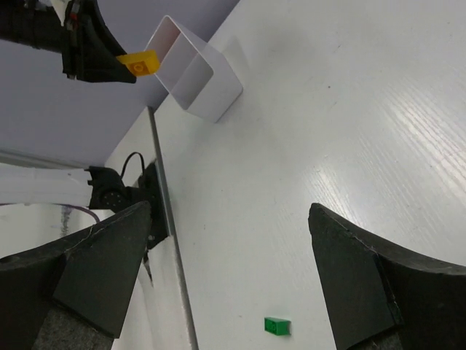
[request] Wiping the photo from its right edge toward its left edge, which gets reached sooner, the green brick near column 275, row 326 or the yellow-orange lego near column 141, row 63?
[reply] the green brick
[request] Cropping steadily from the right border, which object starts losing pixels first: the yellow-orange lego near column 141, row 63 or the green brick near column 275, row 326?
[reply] the green brick
